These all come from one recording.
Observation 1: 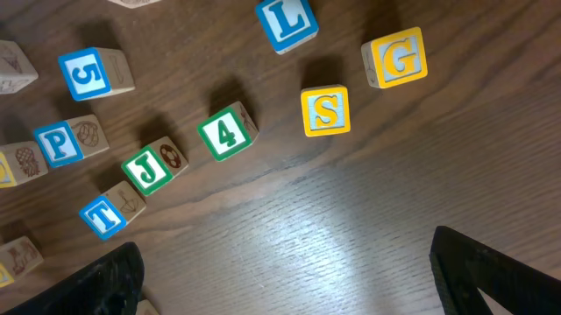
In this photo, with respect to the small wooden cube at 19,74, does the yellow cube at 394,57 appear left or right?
right

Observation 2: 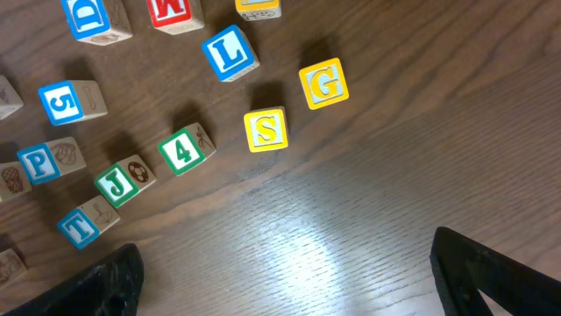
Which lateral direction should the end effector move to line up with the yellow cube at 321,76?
right

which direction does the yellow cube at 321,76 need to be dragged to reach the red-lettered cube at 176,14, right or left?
left

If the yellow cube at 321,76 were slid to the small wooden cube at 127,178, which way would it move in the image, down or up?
down

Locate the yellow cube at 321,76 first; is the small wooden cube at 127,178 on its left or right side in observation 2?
left

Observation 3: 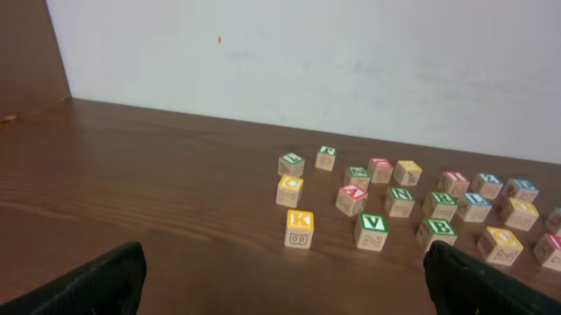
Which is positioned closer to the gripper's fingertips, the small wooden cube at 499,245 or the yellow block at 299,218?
the yellow block

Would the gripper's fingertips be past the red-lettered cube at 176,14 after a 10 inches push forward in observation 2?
yes

